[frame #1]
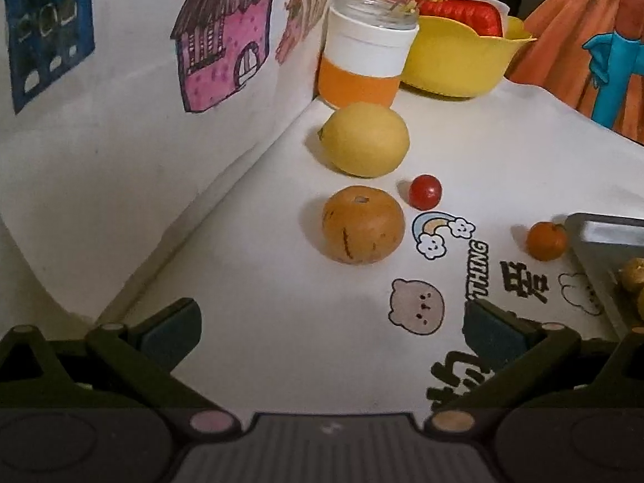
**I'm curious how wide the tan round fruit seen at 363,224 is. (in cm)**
roughly 4.7 cm

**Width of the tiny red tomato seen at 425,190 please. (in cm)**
roughly 2.5 cm

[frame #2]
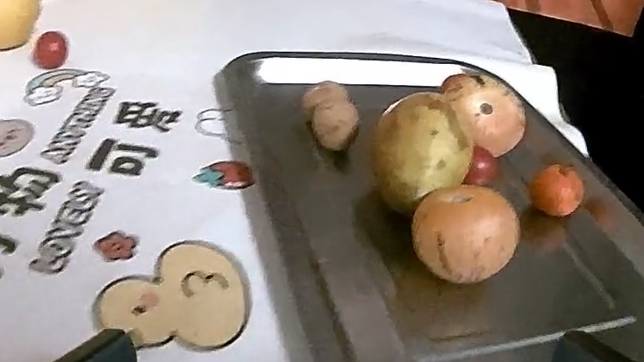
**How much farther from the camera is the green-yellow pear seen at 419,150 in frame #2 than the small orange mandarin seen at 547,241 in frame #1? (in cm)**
5.1 cm

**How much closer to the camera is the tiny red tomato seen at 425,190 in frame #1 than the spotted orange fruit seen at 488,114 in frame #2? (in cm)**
8.8 cm

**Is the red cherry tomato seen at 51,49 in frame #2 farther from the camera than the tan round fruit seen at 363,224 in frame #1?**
yep

